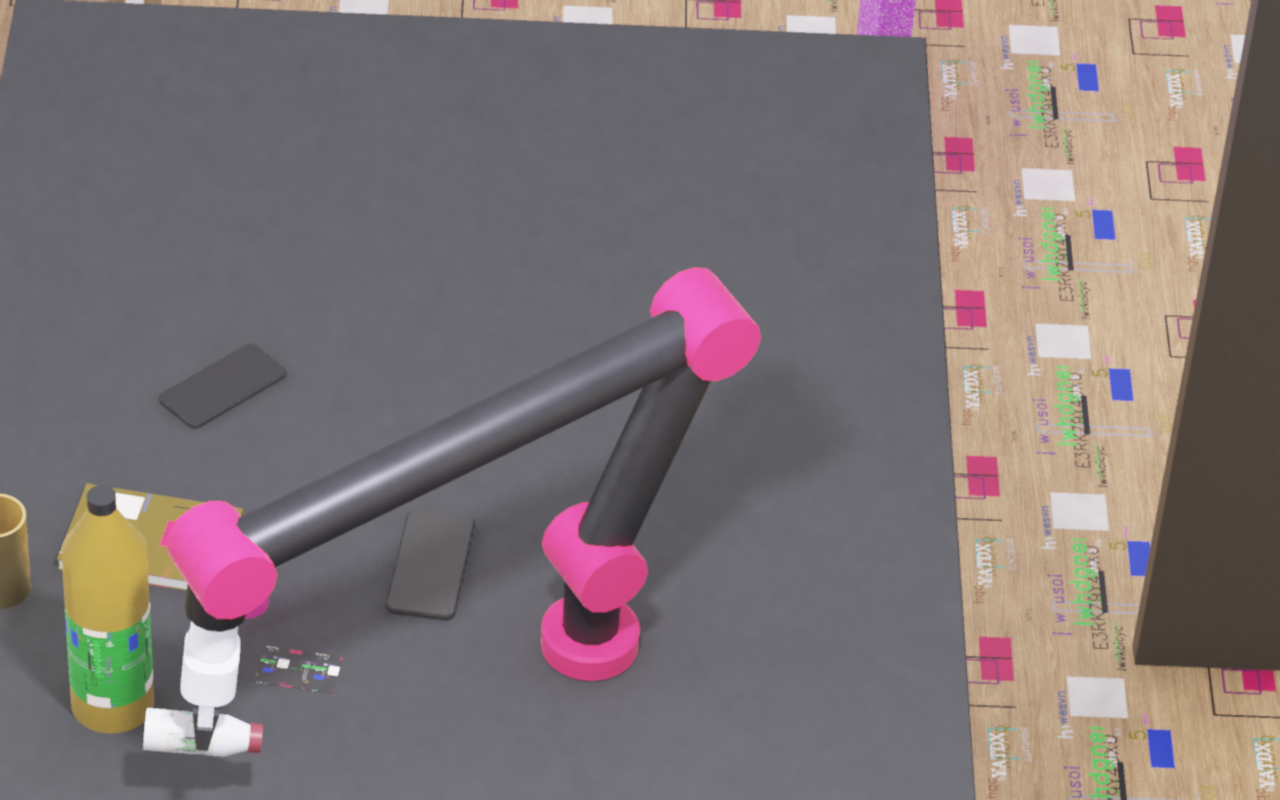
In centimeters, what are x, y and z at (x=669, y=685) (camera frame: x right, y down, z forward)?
(3.2, 30.9, 458.3)

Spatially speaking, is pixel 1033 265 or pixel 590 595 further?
pixel 1033 265

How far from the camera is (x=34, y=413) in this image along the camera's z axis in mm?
4845

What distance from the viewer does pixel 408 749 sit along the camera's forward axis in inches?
177.06

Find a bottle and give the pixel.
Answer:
(182,737)

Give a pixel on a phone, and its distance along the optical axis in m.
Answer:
(222, 386), 4.881 m

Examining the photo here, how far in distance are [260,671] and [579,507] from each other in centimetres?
39.1

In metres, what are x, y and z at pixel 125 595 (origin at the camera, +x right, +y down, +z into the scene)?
(-0.530, 0.201, 4.360)

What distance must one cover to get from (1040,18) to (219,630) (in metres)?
2.943

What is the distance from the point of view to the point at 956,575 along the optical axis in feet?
15.506

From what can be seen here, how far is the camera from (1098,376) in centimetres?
623.2

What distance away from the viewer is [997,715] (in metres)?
5.727

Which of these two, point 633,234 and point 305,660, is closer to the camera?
point 305,660

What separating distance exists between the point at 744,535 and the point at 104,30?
3.859 feet

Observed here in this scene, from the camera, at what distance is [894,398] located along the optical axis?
4.933 m

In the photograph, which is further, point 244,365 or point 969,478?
point 969,478

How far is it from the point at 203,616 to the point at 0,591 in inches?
17.61

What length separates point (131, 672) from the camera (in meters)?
4.442

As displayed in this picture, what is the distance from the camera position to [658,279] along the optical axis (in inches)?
199.43
